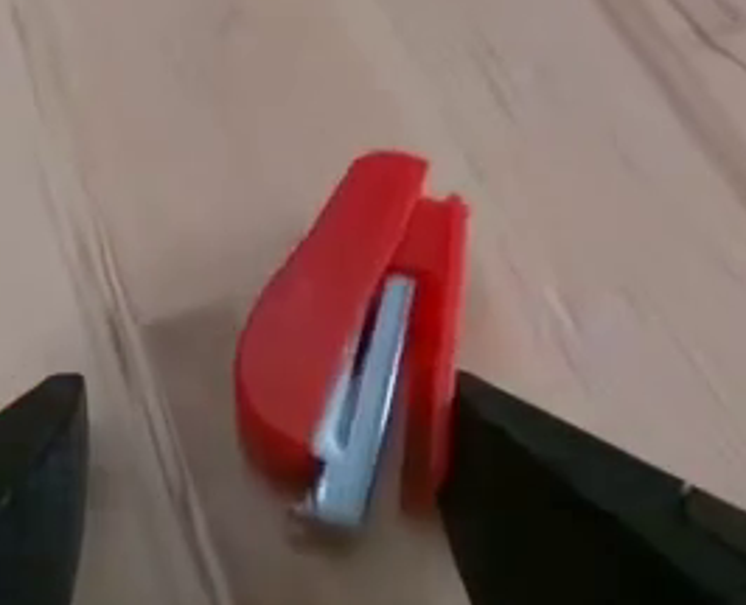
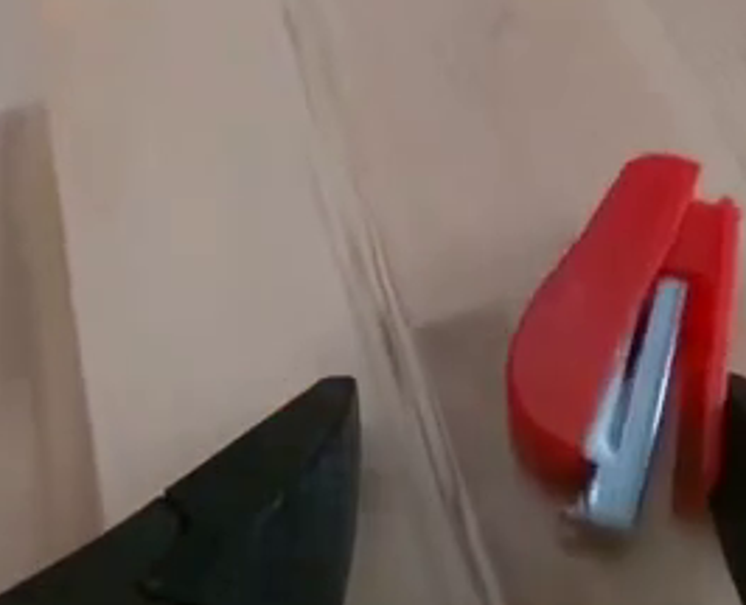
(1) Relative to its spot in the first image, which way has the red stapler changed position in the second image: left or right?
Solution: Right
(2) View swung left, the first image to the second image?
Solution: Yes
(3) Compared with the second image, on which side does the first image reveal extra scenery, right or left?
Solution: Right
